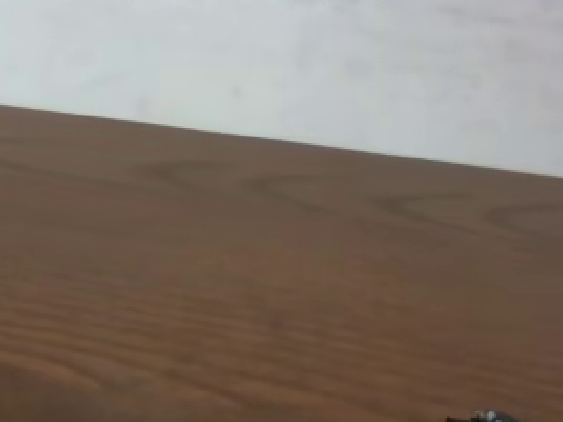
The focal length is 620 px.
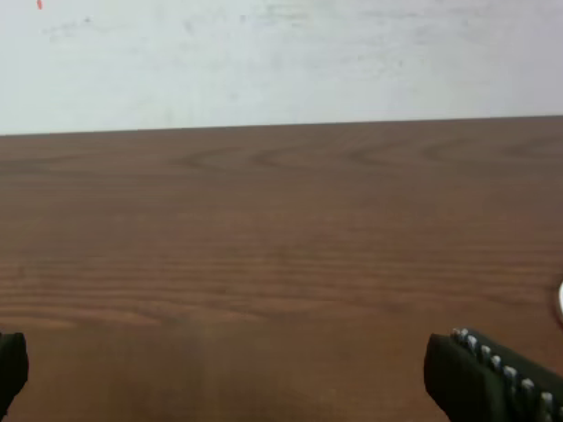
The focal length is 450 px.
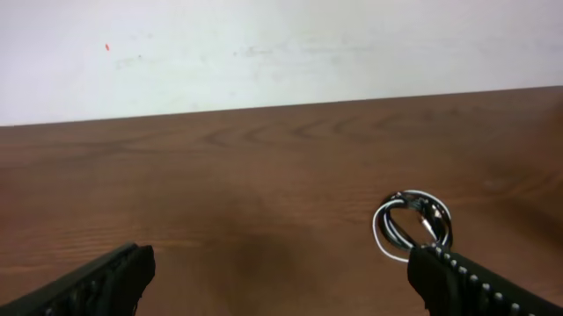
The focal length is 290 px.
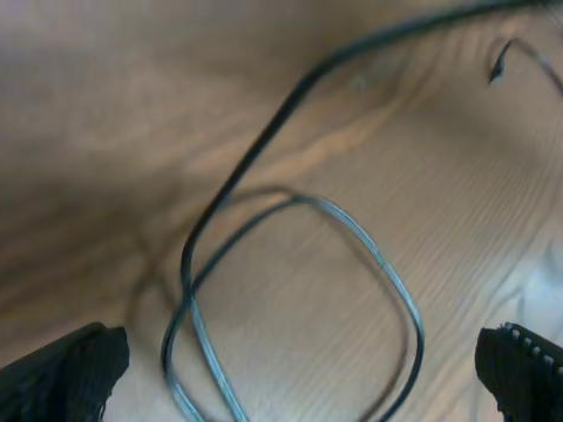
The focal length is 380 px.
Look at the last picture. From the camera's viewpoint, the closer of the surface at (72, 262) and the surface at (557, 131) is the surface at (72, 262).
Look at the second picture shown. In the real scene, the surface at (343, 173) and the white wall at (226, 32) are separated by 23 cm, point to point.
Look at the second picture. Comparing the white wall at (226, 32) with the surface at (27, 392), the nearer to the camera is the surface at (27, 392).
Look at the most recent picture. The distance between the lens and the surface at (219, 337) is 20 cm.
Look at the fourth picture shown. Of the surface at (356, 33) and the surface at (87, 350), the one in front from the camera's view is the surface at (87, 350).
